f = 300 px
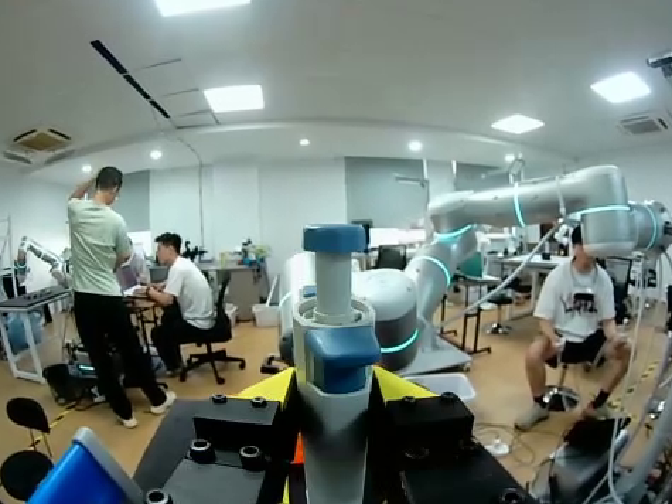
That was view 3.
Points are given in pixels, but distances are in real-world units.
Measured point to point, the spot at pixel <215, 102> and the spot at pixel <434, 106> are 2.5 metres apart.
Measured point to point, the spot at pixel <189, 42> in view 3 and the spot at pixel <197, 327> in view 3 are 2.2 metres apart.
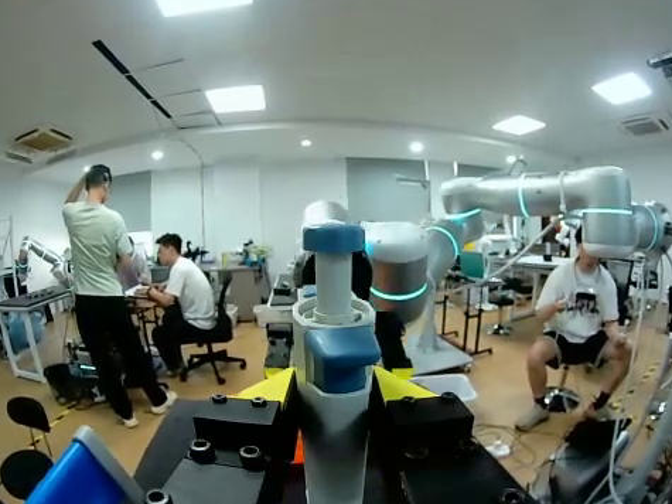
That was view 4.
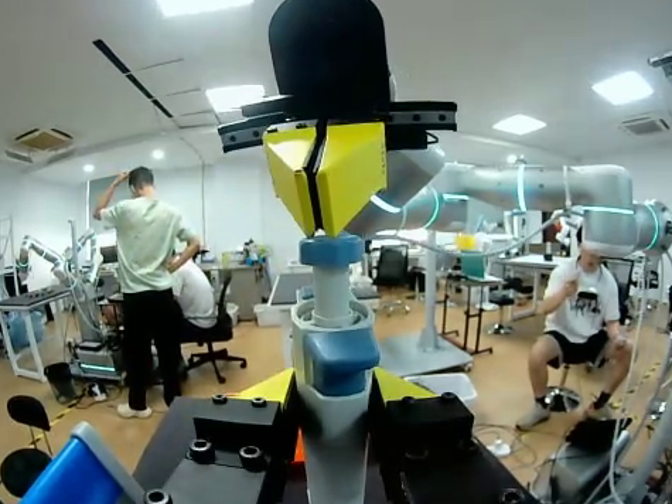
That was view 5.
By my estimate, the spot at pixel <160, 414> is 1.6 metres from the camera.
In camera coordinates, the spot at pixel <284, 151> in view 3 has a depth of 4.9 metres.
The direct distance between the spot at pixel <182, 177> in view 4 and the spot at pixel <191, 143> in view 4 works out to 1.4 metres.
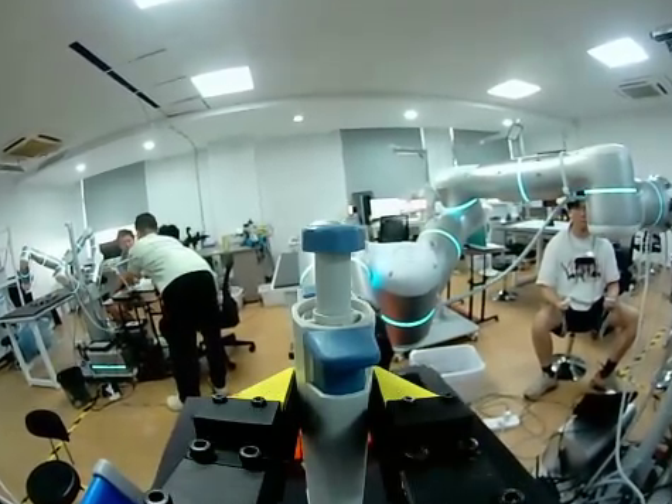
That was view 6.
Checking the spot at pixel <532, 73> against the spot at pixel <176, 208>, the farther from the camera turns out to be the spot at pixel <176, 208>.
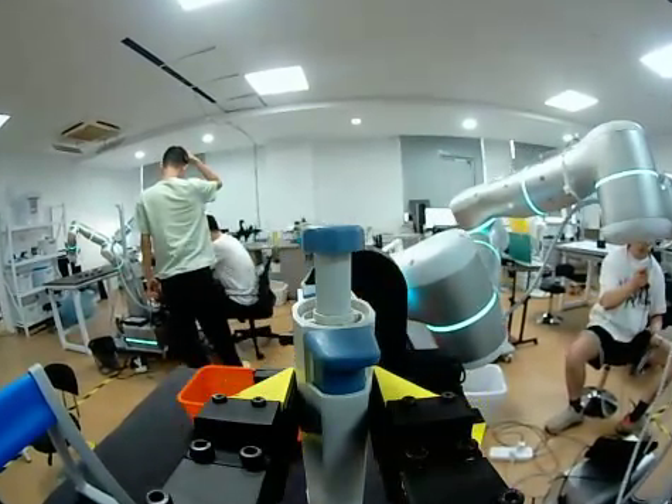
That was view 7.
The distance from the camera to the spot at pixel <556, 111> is 3.3 metres.
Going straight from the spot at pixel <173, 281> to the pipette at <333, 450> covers 1.9 metres.
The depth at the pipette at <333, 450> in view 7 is 0.1 metres.
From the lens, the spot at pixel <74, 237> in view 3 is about 1.3 metres away.
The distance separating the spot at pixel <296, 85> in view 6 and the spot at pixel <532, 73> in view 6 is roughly 2.9 metres.
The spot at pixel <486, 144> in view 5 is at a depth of 4.4 metres.
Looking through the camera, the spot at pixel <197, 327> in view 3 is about 2.2 metres away.
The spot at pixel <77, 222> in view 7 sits 1.9 metres from the camera.
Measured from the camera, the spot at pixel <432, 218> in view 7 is 4.9 metres away.
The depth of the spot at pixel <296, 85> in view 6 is 3.1 metres.
